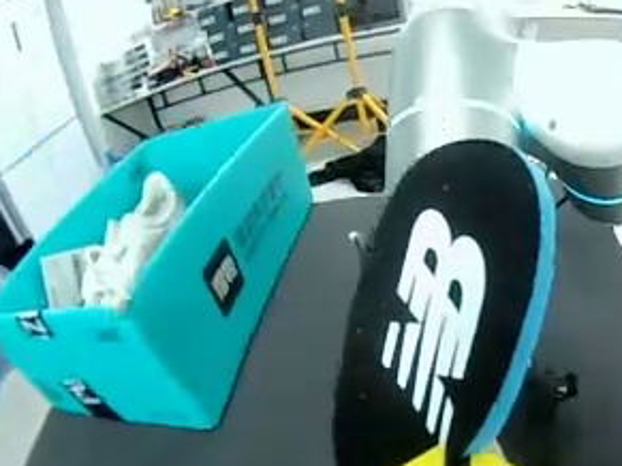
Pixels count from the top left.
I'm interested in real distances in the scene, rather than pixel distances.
The Euclidean distance from the point at (212,1) to the point at (82,266) measures 2.874 metres.
A straight line from the point at (588,347) to the point at (296,26) would be 2.631 metres long.
The distance from the camera to the point at (588,347) is 0.325 metres.
